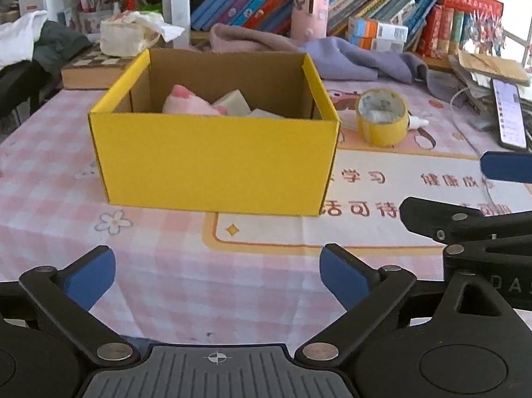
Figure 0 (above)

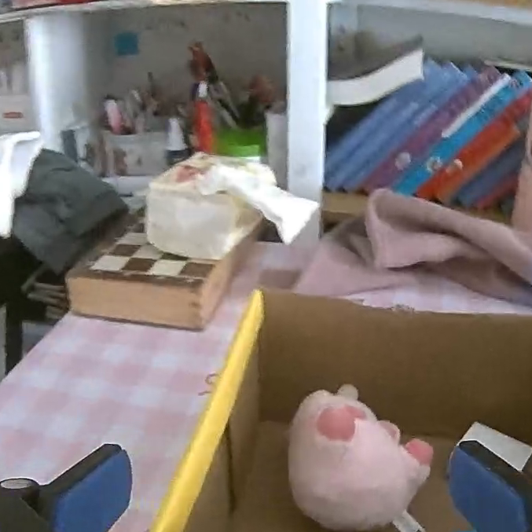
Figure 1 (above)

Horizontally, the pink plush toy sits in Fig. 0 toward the left.
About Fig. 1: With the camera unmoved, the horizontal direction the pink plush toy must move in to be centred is left.
